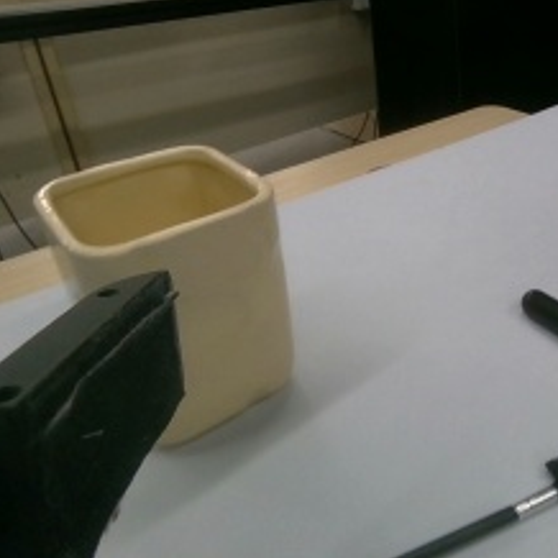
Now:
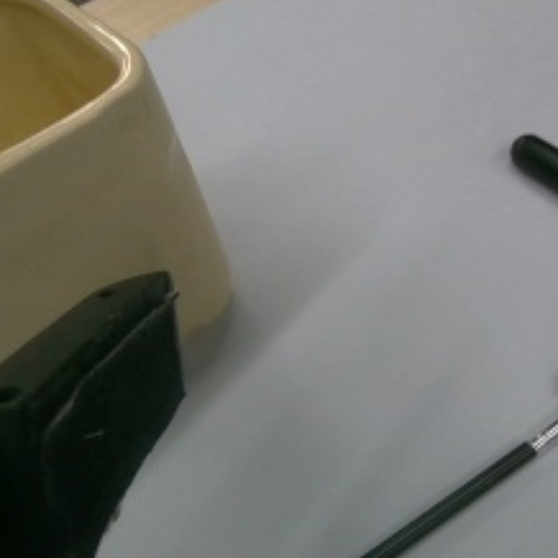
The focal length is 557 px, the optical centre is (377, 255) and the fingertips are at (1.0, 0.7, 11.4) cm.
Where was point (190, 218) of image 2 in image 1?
[275, 299]
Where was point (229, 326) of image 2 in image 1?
[285, 402]
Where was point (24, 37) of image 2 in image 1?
[198, 183]
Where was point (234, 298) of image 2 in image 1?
[293, 380]
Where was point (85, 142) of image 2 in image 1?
[229, 226]
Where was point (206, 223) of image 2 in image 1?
[284, 309]
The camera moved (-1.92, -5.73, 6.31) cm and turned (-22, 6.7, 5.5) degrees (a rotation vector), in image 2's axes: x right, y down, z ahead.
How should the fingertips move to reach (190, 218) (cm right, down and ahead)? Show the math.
In image 1: (275, 299)
Lens distortion: small
Corrected for the turn = (275, 299) rotated by (22, -6.7, -5.5) degrees = (194, 92)
Shift in y = 92 - 218 = -126 px
Pixels from centre = 92 - 255 = -163 px
Depth = (focal length × move down - pixels from centre × move ahead) / shift = (557 × (-5.73) - (-163) × 6.31) / (-126) = (-3191.61 - (-1028.53)) / (-126) = -2163.08 / (-126) = 17.2 cm
Right of the camera = (x - centre x) × depth / focal length = (190 - 377) × 17.2 / 557 = -5.8 cm
Down from the camera = (y - centre y) × depth / focal length = (218 - 255) × 17.2 / 557 = -1.1 cm
Offset = (right, down, depth) - fingertips = (-5.8, -1.1, 17.2) - (1.0, 0.7, 11.4) = (-6.8, -1.8, 5.8) cm
Between the fingers? no
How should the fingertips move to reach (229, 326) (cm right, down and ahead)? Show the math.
In image 1: (285, 402)
Lens distortion: small
Corrected for the turn = (285, 402) rotated by (22, -6.7, -5.5) degrees = (224, 197)
Shift in y = 197 - 326 = -129 px
Pixels from centre = 197 - 255 = -58 px
Depth = (focal length × move down - pixels from centre × move ahead) / shift = (557 × (-5.73) - (-58) × 6.31) / (-129) = (-3191.61 - (-365.98)) / (-129) = -2825.63 / (-129) = 21.9 cm
Right of the camera = (x - centre x) × depth / focal length = (229 - 377) × 21.9 / 557 = -5.8 cm
Down from the camera = (y - centre y) × depth / focal length = (326 - 255) × 21.9 / 557 = 2.8 cm
Offset = (right, down, depth) - fingertips = (-5.8, 2.8, 21.9) - (1.0, 0.7, 11.4) = (-6.8, 2.1, 10.5) cm
Between the fingers? no
